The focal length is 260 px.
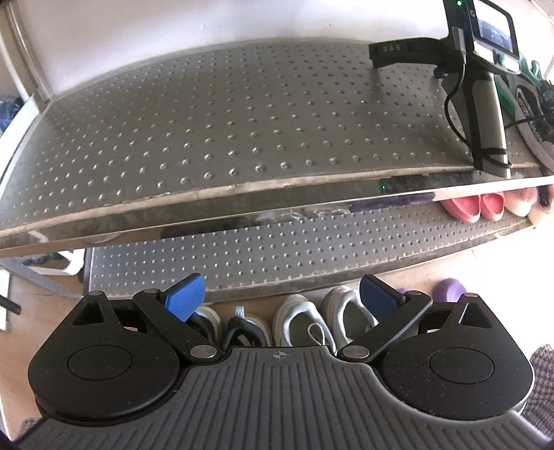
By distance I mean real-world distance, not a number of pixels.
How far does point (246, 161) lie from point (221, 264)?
0.877 feet

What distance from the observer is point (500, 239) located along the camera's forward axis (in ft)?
1.63

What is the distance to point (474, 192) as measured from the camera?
0.20 meters

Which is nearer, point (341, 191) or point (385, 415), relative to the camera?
point (385, 415)

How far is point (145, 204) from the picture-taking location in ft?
0.58

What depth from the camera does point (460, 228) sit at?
0.46 m

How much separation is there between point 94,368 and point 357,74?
0.34 metres

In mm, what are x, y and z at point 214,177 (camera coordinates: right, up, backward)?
(-50, 30, -189)

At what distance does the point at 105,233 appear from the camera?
0.541 ft

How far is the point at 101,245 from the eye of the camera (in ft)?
0.57

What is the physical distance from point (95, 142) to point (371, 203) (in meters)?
0.28

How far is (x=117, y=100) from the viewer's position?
0.25 metres

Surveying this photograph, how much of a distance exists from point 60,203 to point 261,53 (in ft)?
1.00

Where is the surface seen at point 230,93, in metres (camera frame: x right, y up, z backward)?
(-0.053, 0.129, -0.246)

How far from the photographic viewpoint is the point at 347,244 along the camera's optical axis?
0.44m

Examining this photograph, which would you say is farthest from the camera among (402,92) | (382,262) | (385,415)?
(382,262)

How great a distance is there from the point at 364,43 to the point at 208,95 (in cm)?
28.4

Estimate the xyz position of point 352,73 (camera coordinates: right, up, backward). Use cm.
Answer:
(8.8, 17.6, -27.5)

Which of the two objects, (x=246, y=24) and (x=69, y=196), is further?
(x=246, y=24)

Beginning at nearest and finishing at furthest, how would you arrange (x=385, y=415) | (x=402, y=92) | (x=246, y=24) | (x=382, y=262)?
1. (x=385, y=415)
2. (x=402, y=92)
3. (x=246, y=24)
4. (x=382, y=262)

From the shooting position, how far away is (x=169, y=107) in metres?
0.24

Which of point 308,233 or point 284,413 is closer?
point 284,413

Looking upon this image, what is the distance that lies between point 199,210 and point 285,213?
6.0 cm
